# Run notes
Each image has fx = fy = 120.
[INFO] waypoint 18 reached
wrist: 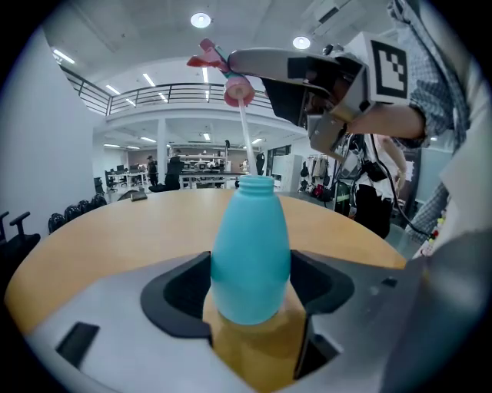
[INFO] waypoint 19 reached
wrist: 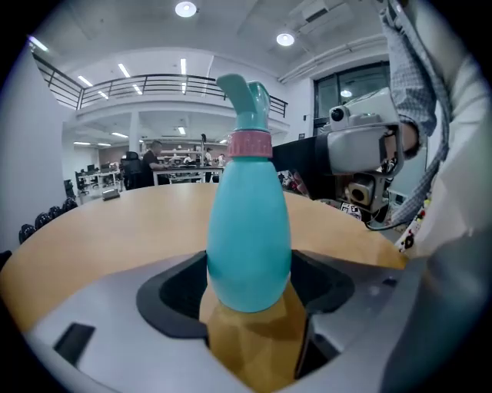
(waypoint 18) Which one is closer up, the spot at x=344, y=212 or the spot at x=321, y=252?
the spot at x=321, y=252
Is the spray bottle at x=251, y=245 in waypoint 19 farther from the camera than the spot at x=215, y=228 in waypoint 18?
no
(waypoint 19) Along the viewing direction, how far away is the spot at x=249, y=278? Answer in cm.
6.4 cm
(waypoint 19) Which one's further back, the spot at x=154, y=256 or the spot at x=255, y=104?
the spot at x=154, y=256
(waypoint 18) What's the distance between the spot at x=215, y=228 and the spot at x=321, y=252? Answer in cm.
23.4 cm
